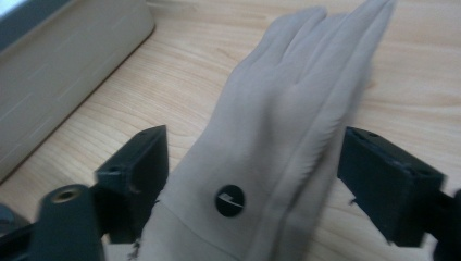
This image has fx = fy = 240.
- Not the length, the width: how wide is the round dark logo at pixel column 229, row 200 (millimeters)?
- About 16 millimeters
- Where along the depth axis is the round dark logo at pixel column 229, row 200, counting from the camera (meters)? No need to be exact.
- About 0.13 meters
